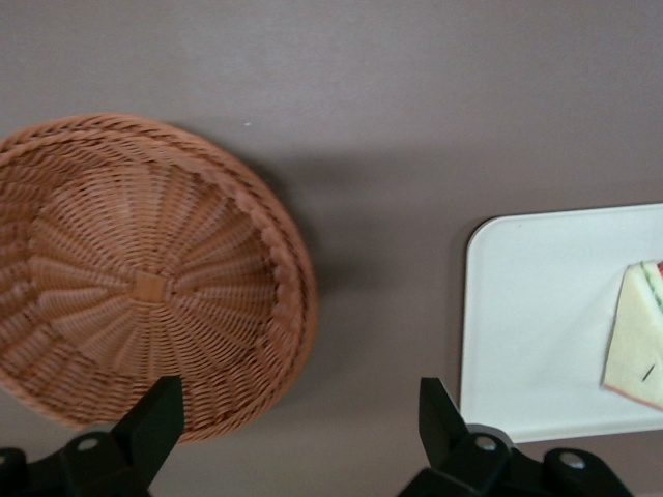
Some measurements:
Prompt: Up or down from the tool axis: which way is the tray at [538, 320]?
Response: down

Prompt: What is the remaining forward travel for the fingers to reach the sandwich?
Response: 21.4 cm

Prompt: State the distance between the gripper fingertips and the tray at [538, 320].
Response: 32.8 cm

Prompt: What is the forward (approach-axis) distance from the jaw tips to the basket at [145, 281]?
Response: 19.7 cm

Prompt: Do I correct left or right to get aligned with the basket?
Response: left

